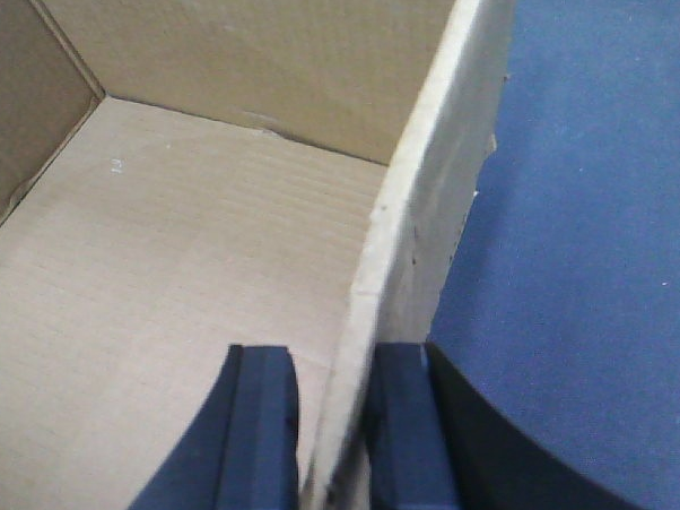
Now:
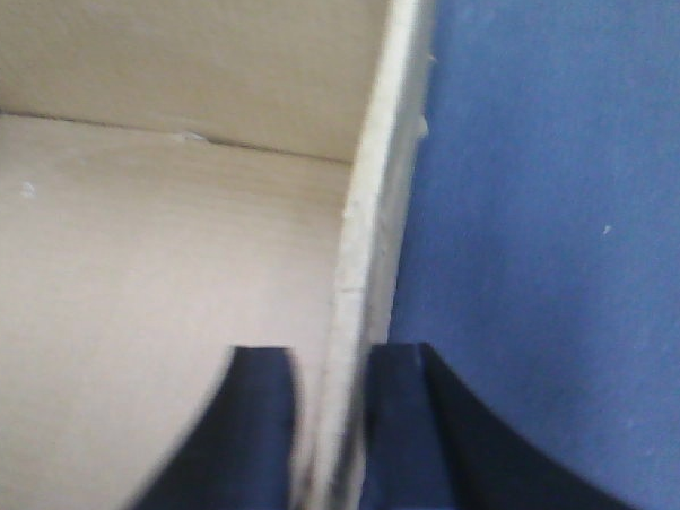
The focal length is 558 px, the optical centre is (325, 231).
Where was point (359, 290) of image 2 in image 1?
moved
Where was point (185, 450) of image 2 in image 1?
on the gripper
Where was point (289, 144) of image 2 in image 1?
[358, 146]
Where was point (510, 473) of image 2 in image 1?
on the gripper
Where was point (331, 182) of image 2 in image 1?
hidden
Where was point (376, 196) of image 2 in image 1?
moved
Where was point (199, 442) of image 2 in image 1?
on the gripper
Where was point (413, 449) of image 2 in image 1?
on the gripper
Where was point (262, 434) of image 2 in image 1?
on the gripper
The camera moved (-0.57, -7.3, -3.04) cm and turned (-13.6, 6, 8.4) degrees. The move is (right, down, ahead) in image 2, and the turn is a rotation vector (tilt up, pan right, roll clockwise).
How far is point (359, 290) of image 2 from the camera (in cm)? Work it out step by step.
In image 1: it moved, so can't triangulate
Estimated depth ≈ 10.3 cm
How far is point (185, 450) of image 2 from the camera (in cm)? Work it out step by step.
In image 1: it moves with the camera, so can't triangulate
Estimated depth ≈ 7.8 cm
